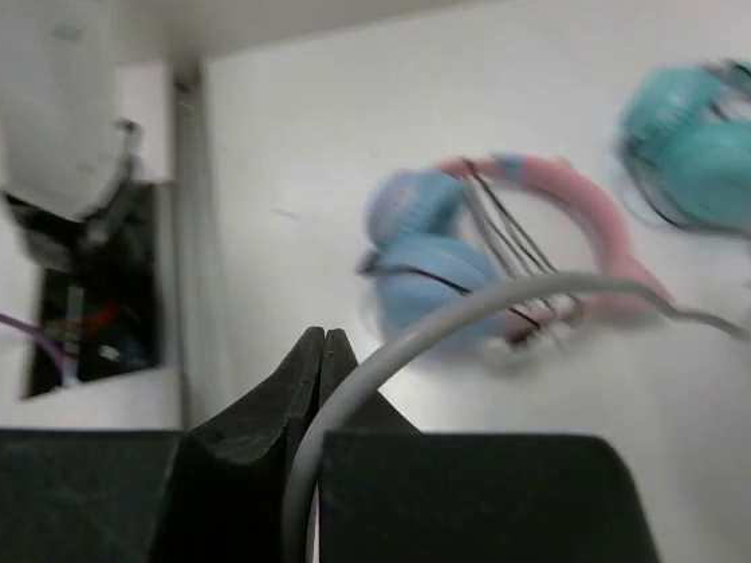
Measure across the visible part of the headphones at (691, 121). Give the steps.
Physical size ≈ 12.5 cm
Edge pixels: (691, 67), (691, 217)
Size in the image = 217 - 67 = 150 px
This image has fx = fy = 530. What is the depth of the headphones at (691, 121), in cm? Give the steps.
Depth = focal length * physical size / size in the image = 530 * 12.5 / 150 = 44.2 cm
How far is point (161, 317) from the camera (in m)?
0.441
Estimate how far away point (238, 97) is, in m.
0.589
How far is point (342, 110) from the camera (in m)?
0.559
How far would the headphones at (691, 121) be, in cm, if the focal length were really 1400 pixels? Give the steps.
Depth = focal length * physical size / size in the image = 1400 * 12.5 / 150 = 116.7 cm
